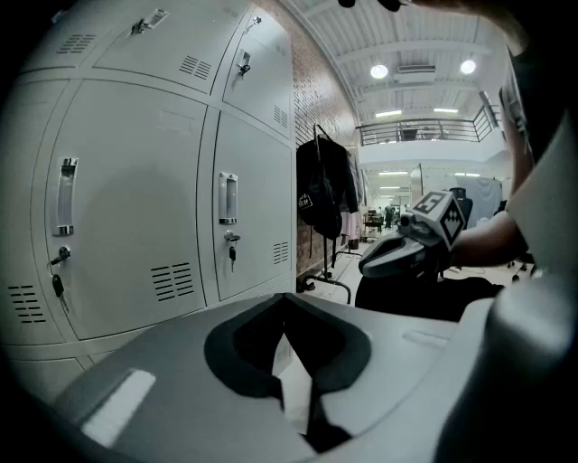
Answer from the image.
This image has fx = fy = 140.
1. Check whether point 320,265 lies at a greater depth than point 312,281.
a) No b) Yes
b
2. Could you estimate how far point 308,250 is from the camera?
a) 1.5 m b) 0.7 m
a
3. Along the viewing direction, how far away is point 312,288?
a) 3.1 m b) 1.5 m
b
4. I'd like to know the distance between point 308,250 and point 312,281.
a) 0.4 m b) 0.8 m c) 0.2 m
a
